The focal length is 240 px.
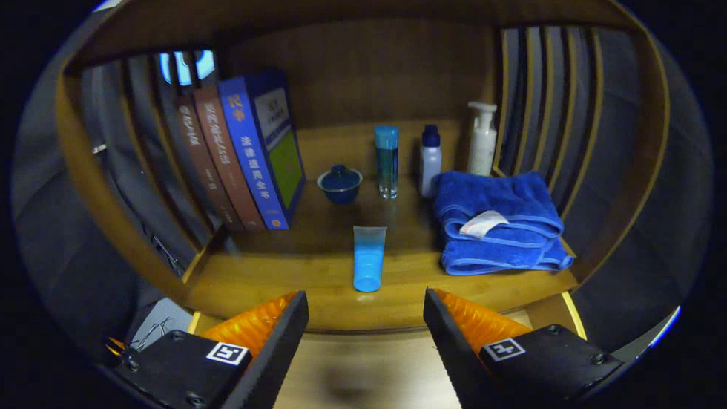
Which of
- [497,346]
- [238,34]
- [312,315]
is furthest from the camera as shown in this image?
[238,34]

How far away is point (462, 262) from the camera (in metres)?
0.25

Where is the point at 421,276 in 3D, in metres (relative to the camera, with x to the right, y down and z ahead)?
(0.071, 0.101, 0.279)

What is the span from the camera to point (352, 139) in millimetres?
450

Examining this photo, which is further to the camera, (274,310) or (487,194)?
(487,194)

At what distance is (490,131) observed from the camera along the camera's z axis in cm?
34.9

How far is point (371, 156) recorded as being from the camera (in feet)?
1.55

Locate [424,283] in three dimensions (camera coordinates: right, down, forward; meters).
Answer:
(0.072, 0.109, 0.269)

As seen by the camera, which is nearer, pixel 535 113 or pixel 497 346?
pixel 497 346

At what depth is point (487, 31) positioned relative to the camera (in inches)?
11.48

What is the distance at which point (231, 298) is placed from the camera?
261 mm

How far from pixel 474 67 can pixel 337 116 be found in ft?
0.93

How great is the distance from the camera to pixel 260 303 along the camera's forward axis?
25.6 cm

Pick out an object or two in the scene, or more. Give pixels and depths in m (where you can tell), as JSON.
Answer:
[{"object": "open wooden drawer", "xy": [360, 380]}, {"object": "white pump bottle", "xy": [482, 137], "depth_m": 0.355}, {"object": "small dark blue lidded bowl", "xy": [340, 183], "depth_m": 0.386}, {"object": "folded blue towel", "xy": [501, 223], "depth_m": 0.246}, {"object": "wooden countertop", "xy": [301, 283], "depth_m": 0.284}, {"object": "blue cap", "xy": [431, 136], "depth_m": 0.353}]

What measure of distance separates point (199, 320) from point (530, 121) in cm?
60.3

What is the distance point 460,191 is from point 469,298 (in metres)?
0.15

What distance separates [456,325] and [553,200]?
30.2 centimetres

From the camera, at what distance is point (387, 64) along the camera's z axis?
1.166ft
